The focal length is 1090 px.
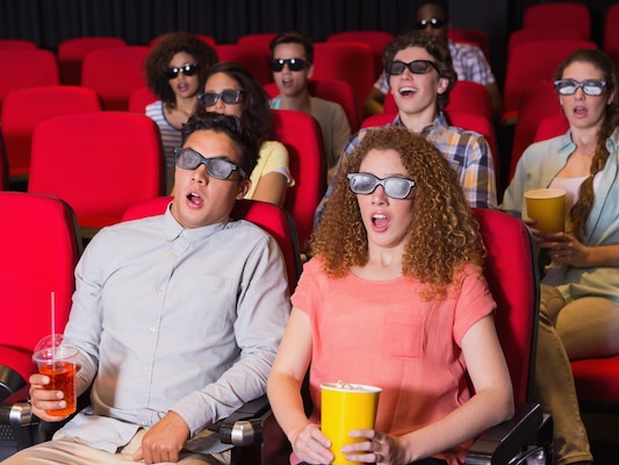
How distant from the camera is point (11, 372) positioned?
2.34m

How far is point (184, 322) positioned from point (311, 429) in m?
0.53

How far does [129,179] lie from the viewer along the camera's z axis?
11.7 feet

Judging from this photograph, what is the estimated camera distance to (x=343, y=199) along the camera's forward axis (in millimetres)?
2259

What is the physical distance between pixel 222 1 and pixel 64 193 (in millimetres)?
4704

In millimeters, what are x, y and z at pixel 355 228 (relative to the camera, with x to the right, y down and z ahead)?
(95, -8, 2214)

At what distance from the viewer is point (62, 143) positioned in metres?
3.64

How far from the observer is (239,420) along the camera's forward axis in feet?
6.59

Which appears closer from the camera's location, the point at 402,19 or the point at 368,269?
the point at 368,269

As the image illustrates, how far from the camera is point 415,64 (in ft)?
11.1

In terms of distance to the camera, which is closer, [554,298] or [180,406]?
[180,406]

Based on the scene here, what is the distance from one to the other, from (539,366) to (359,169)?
68 centimetres

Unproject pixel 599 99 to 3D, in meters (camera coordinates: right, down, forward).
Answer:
(0.82, -0.38, 3.06)

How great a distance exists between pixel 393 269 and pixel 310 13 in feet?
19.9

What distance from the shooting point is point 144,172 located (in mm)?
3531

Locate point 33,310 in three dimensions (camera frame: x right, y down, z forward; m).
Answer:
(-0.64, 0.18, 2.54)

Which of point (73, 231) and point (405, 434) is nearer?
point (405, 434)

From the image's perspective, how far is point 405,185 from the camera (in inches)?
83.6

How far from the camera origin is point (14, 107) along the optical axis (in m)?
4.75

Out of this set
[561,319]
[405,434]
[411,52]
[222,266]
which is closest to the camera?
[405,434]

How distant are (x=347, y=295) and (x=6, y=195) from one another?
94cm

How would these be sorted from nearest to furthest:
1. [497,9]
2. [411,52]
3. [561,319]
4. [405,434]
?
1. [405,434]
2. [561,319]
3. [411,52]
4. [497,9]

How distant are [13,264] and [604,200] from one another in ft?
5.12
